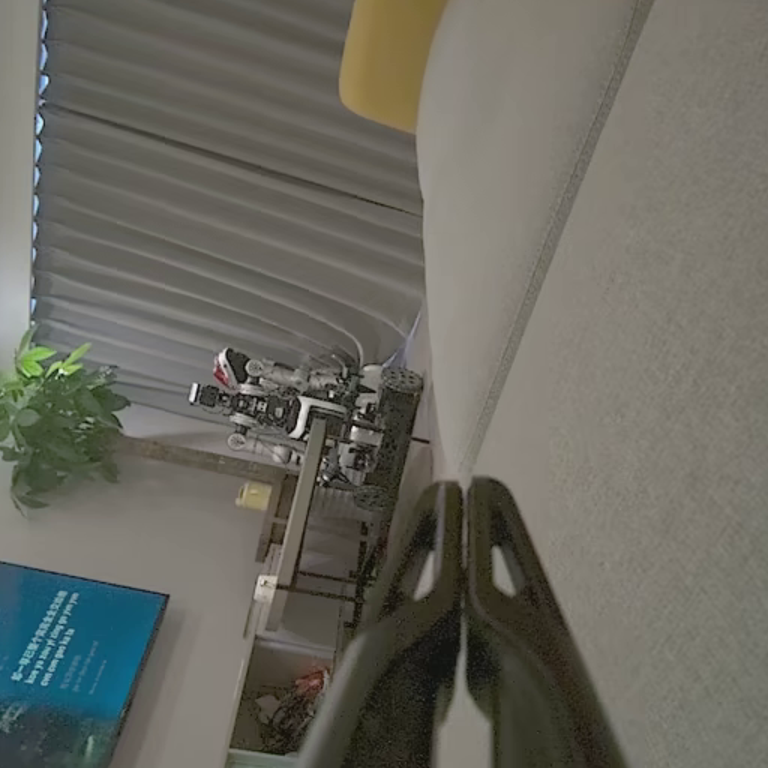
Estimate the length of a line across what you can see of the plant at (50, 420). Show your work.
Real size ≈ 78.8 cm
Edges: (38, 508), (59, 359)
Size in pixels = √((59 - 38)² + (508 - 359)²) = 150 px
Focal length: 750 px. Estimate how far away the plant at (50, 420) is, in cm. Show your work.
Distance = focal length × real size / size in pixels = 750 × 78.8 / 150 = 394.0 cm
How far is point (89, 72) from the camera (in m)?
3.601
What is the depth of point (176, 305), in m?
4.232
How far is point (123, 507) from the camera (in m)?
3.677
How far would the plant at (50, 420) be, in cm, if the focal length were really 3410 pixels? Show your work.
Distance = focal length × real size / size in pixels = 3410 × 78.8 / 150 = 1791.4 cm
